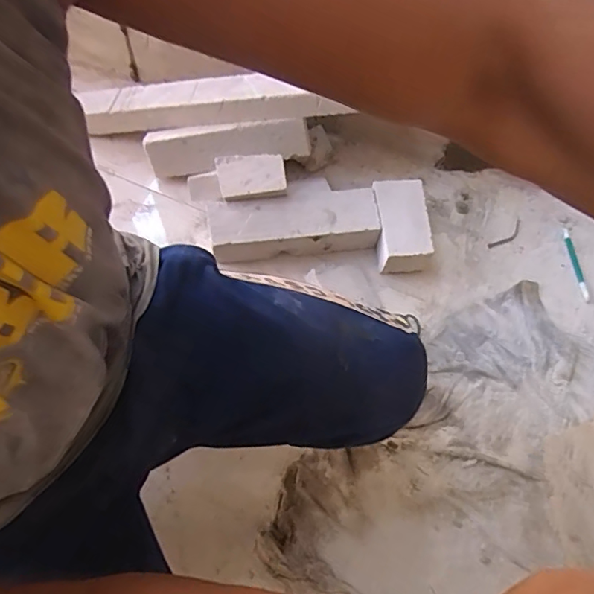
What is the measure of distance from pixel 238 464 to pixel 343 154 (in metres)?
0.645

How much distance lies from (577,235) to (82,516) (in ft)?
3.087

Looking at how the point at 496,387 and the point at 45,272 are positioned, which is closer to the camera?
the point at 45,272

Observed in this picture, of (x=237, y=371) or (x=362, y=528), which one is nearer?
(x=237, y=371)

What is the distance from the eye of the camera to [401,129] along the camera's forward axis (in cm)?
97.2

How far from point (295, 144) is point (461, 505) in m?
0.658

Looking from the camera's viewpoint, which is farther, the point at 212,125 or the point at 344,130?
the point at 344,130

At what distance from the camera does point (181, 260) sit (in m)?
0.569

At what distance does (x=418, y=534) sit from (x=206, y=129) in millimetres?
758

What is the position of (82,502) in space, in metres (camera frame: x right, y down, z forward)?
(-0.215, 0.206, 0.514)

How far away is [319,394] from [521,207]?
64.9 cm

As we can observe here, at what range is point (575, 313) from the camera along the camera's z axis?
915 millimetres

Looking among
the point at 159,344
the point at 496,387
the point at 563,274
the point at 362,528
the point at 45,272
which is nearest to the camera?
the point at 45,272

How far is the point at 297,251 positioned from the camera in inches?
36.99

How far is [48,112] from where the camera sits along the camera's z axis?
210 mm

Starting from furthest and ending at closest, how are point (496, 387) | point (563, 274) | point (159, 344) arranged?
1. point (563, 274)
2. point (496, 387)
3. point (159, 344)

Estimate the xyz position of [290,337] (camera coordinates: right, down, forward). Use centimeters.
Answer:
(-0.7, 4.6, 58.0)

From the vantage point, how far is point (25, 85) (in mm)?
196

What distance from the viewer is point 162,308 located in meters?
0.572

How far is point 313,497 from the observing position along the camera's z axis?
772mm

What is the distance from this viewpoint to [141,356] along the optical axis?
0.573 meters

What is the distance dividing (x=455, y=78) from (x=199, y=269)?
1.308ft

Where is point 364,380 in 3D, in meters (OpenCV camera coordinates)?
(0.077, 0.095, 0.583)
